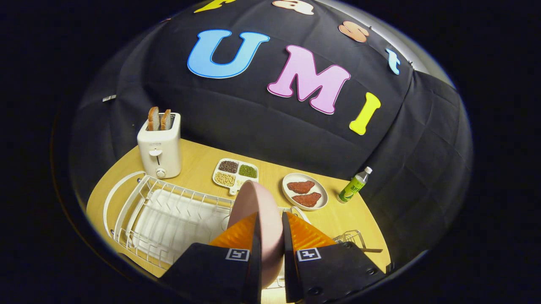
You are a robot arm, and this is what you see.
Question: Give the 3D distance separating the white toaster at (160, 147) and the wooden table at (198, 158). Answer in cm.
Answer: Around 20.5 cm.

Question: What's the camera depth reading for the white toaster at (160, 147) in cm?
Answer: Around 25.9 cm.

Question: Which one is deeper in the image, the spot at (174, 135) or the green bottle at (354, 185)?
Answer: The green bottle at (354, 185).

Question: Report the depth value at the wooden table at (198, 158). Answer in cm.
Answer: Around 46.1 cm.

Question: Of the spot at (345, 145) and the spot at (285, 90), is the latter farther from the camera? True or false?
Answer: False.

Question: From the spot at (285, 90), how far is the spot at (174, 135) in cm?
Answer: Around 43.3 cm.

